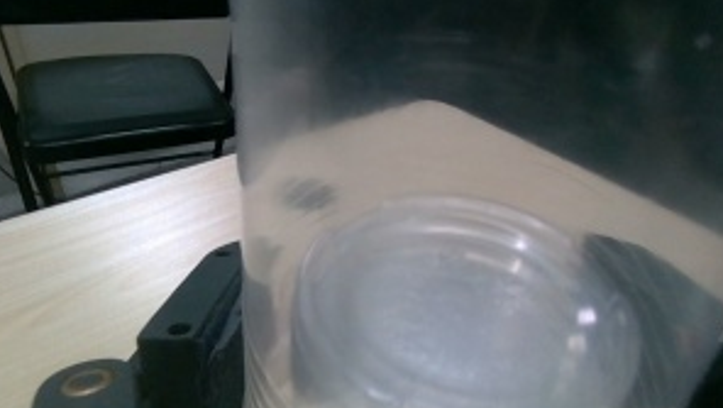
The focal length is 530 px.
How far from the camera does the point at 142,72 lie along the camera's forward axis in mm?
1165

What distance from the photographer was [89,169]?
3.709 ft

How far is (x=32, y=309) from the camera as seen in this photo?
0.304m

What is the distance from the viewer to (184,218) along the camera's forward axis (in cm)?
38.8

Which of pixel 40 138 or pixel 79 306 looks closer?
pixel 79 306

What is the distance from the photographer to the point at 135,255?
0.350 m

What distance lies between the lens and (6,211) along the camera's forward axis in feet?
4.195

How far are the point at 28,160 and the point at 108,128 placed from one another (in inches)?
5.61

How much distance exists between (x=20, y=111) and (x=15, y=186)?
357 millimetres

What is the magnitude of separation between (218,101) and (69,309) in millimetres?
841

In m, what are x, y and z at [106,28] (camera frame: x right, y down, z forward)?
(-0.596, -0.409, 1.278)

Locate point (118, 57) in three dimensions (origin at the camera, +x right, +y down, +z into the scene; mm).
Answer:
(-540, -324, 1212)

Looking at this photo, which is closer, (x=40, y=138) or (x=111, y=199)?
(x=111, y=199)

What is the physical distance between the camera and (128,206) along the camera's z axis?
395 mm

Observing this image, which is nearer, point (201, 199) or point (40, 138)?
point (201, 199)

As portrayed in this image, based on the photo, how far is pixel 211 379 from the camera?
0.232 ft

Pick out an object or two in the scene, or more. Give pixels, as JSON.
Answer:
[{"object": "clear cup", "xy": [467, 191]}]

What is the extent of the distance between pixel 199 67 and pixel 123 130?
1.040 feet
